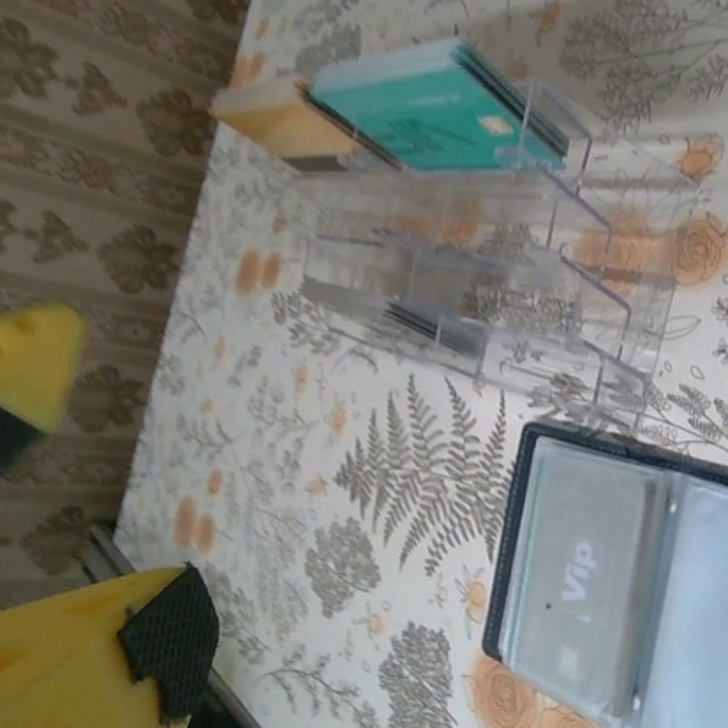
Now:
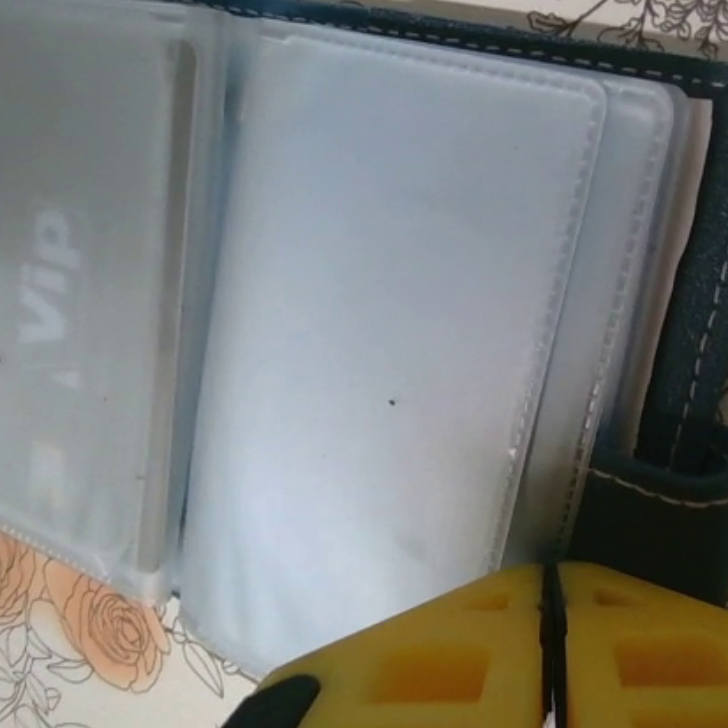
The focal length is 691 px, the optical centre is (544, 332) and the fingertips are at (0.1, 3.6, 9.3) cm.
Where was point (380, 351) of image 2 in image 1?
out of view
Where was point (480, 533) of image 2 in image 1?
out of view
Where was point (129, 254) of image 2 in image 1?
[620, 565]
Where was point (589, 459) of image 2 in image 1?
out of view
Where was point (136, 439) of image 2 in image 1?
[616, 650]
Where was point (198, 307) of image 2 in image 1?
[653, 592]
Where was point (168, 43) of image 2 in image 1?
[644, 482]
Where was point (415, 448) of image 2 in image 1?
out of view
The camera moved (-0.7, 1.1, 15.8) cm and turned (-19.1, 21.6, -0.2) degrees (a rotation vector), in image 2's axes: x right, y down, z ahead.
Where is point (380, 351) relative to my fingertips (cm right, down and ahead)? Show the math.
In image 1: out of view, so can't triangulate
Depth by eye ≈ 9.1 cm
Right of the camera = (x − centre x) × depth ÷ focal length = (380 − 544) × 9.1 ÷ 691 = -2.2 cm
Down from the camera = (y − centre y) × depth ÷ focal length = (351 − 332) × 9.1 ÷ 691 = 0.3 cm
Offset = (right, down, depth) − fingertips = (-2.2, 0.3, 9.1) − (0.1, 3.6, 9.3) = (-2.3, -3.3, -0.2) cm
Between the fingers? no
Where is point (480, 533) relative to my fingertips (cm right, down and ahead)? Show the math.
In image 1: out of view, so can't triangulate
Depth by eye ≈ 8.7 cm
Right of the camera = (x − centre x) × depth ÷ focal length = (480 − 544) × 8.7 ÷ 691 = -0.8 cm
Down from the camera = (y − centre y) × depth ÷ focal length = (533 − 332) × 8.7 ÷ 691 = 2.5 cm
Offset = (right, down, depth) − fingertips = (-0.8, 2.5, 8.7) − (0.1, 3.6, 9.3) = (-0.9, -1.1, -0.6) cm
Between the fingers? maybe
